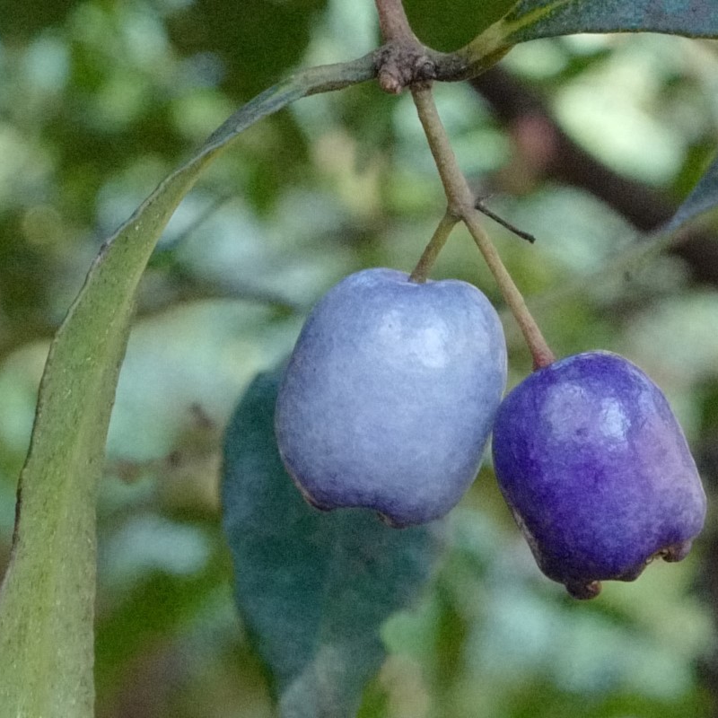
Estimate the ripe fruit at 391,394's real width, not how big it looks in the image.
I'd put it at 0.5 inches.
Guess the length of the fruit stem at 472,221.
It's about 0.6 inches long.
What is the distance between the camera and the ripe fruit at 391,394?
Maybe 3.5 inches.
